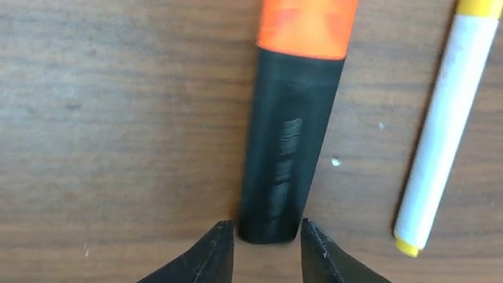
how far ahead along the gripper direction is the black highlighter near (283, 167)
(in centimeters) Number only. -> 0.5
